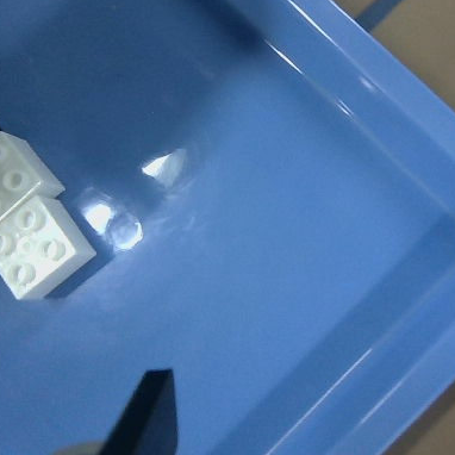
* **left/right shift for the block at pixel column 36, row 247:** 4.8 inches left.
* **the block at pixel column 36, row 247 depth (from camera):** 9.1 inches.
